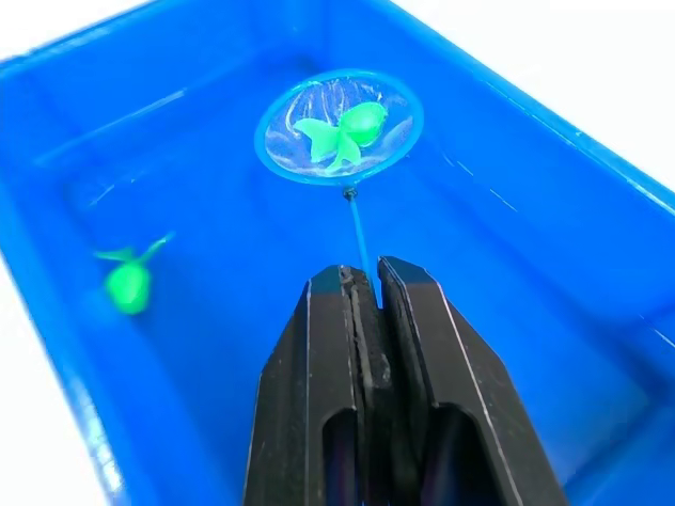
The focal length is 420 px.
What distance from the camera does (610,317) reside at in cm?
17.3

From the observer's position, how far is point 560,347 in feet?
0.574

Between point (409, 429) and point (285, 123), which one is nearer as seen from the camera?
point (409, 429)

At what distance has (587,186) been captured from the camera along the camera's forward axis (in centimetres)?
15.8

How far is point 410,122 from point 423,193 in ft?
0.125

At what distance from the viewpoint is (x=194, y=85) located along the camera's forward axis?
250 mm

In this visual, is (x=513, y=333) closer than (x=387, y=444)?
No

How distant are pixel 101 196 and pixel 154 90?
6.8 centimetres

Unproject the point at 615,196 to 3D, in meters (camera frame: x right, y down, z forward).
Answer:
(0.102, -0.020, 0.151)

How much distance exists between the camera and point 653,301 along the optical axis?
158mm

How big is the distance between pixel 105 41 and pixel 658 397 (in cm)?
29.8

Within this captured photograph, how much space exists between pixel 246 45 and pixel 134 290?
0.524ft

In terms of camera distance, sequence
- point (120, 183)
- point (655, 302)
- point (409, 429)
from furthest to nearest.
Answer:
point (120, 183), point (655, 302), point (409, 429)

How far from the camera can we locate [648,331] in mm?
165

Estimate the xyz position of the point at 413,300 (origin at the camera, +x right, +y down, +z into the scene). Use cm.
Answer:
(1.3, 0.8, 7.0)

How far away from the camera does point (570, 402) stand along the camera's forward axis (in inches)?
6.48

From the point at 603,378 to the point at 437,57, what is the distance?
0.499 feet

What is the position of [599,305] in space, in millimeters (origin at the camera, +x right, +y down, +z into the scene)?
(111, 22, 175)

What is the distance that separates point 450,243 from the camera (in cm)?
20.1

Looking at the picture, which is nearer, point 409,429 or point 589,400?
point 409,429

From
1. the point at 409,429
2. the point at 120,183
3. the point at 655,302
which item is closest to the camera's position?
the point at 409,429

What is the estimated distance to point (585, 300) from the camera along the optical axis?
0.179 metres

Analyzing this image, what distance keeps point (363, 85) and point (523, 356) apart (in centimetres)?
14.5
